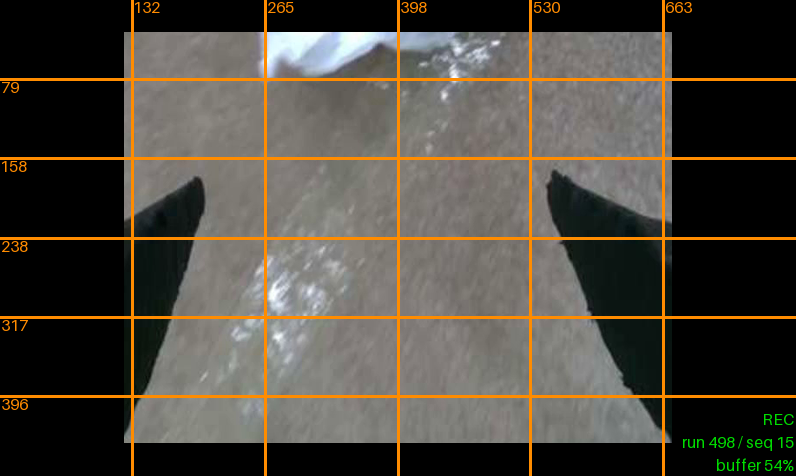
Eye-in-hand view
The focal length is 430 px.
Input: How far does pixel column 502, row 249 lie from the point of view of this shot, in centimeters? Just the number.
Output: 20.5
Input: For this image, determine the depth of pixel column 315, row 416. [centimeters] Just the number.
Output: 22.0
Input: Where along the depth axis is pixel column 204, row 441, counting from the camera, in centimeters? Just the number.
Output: 22.4
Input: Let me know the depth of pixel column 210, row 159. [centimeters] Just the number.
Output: 20.1
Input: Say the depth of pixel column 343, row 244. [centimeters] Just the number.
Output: 20.6
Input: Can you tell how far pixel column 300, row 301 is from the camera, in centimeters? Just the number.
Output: 21.1
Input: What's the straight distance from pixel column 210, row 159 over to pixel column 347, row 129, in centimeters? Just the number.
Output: 7.1
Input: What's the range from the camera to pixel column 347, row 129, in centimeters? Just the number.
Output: 19.7
